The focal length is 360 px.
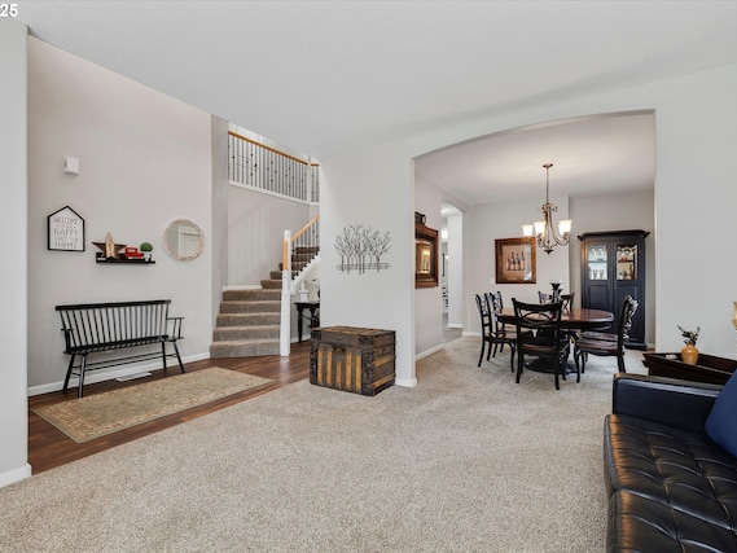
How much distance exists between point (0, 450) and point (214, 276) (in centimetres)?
360

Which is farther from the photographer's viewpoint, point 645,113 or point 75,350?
point 75,350

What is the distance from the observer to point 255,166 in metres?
7.86

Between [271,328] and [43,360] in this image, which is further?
[271,328]

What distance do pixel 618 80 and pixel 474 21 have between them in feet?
4.63

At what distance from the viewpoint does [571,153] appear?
172 inches

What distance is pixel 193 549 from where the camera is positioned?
1566mm

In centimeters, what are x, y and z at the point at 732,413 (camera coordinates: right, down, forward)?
(167, 63, 163)

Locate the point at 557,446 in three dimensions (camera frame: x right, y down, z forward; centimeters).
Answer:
(132, 118, 249)

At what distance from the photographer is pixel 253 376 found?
4.28 m

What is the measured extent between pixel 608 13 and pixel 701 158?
4.31 ft

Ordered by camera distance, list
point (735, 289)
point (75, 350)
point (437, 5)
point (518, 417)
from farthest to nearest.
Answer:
point (75, 350) → point (518, 417) → point (735, 289) → point (437, 5)

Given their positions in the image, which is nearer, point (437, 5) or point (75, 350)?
point (437, 5)

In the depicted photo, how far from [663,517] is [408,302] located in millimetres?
2865

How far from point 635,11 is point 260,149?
24.4 ft

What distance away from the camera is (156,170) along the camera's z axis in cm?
473

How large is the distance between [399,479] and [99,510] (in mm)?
1566

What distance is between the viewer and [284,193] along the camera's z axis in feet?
27.5

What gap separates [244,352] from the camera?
5.32 m

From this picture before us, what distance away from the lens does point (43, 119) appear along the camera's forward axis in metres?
3.79

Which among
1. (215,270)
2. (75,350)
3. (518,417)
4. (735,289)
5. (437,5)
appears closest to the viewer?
(437,5)

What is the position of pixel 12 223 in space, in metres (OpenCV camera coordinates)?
(-2.03, -0.30, 2.08)

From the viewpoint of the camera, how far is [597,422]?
9.47ft
